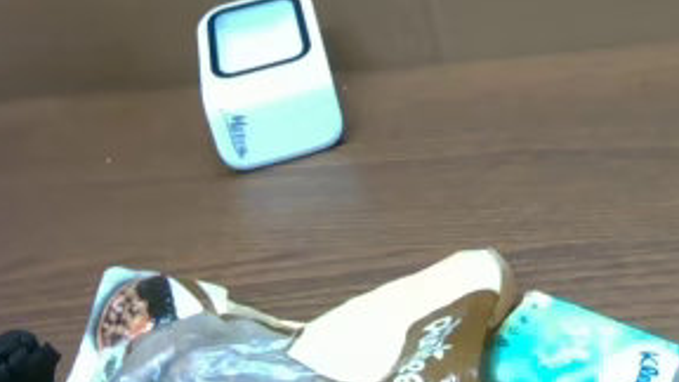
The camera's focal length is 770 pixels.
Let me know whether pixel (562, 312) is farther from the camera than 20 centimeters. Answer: yes
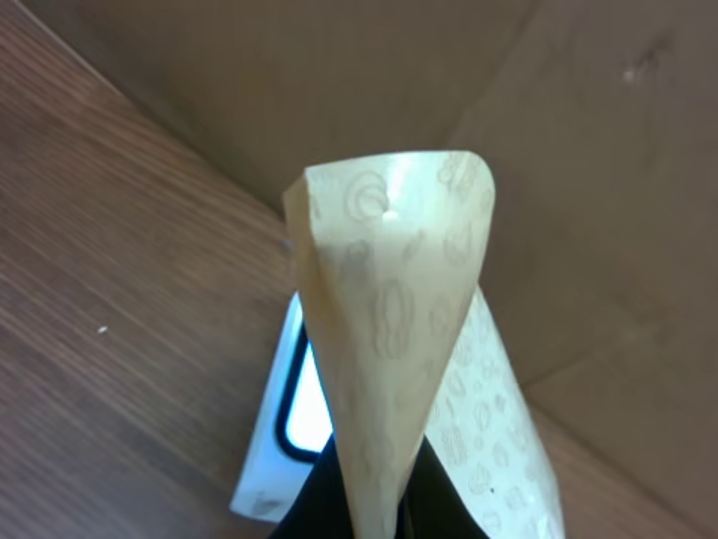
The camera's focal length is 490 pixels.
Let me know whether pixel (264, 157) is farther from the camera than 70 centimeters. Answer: no
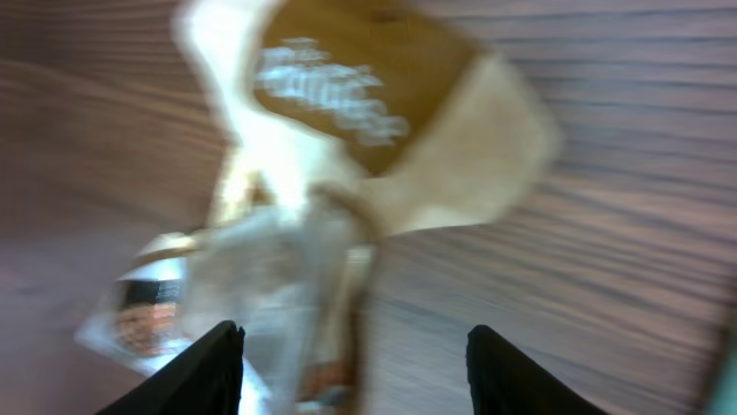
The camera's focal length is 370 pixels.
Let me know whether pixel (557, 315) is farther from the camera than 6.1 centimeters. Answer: yes
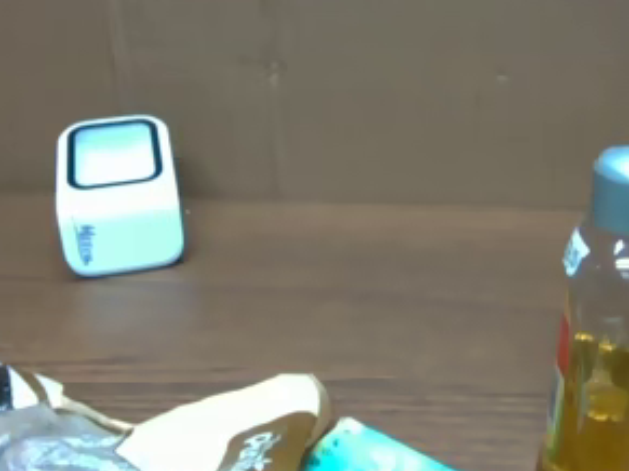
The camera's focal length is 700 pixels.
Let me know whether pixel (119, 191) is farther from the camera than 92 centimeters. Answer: no
